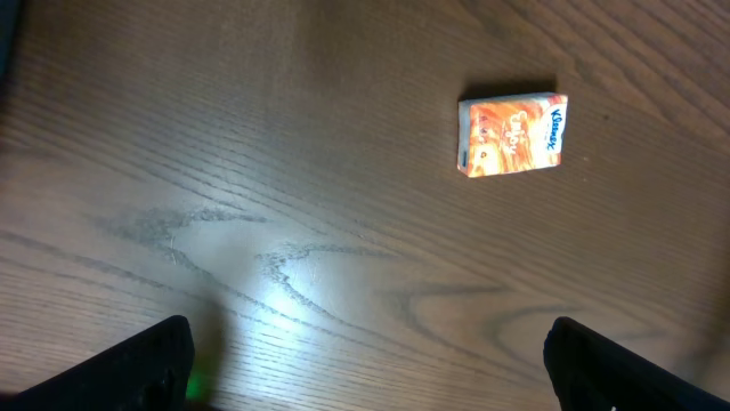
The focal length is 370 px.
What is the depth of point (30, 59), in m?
0.225
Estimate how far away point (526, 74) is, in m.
0.276
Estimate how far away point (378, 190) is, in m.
0.286
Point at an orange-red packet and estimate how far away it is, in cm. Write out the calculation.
Pixel: (510, 126)
Opposite edges: (459, 139), (564, 130)
Apparent span = √((564 - 459)² + (139 - 130)²) = 105 px
Actual span ≈ 7.6 cm
Depth = focal length × actual span / apparent span = 370 × 7.6 / 105 = 26.8 cm
